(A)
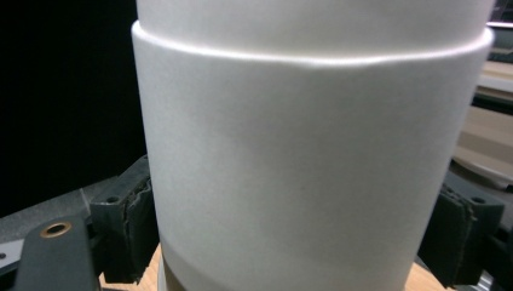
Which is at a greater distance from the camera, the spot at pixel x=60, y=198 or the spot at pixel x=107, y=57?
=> spot at pixel x=60, y=198
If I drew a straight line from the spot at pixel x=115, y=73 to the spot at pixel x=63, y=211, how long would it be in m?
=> 0.87
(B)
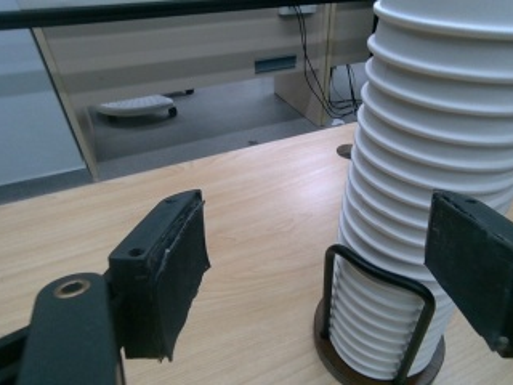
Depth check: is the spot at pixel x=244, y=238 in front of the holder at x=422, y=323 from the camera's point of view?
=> No.
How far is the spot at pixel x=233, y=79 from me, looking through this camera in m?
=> 1.57
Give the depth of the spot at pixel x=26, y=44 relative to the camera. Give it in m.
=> 1.18
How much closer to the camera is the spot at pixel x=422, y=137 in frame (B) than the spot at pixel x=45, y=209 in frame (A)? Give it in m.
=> 1.38
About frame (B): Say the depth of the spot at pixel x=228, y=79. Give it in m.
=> 1.56
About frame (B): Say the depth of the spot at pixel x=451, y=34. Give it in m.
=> 0.11
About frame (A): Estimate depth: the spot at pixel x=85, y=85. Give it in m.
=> 1.33
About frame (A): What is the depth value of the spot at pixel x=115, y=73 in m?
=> 1.39
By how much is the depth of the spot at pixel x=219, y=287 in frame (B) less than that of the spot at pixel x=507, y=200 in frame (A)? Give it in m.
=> 1.06
